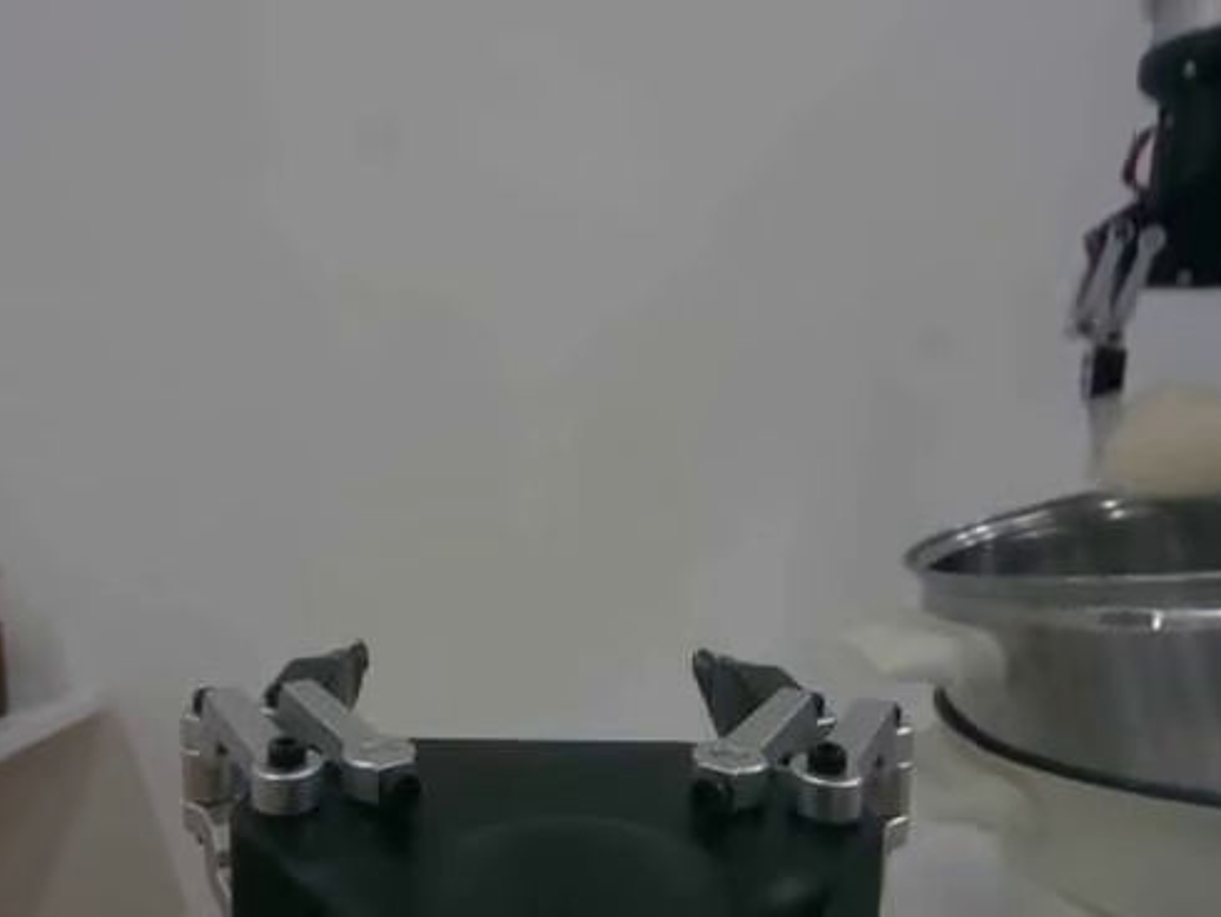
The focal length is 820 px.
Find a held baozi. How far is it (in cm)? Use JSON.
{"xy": [1187, 434], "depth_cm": 37.7}
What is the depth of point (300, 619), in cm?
71.4
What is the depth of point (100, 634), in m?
0.729
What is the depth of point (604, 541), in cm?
68.9
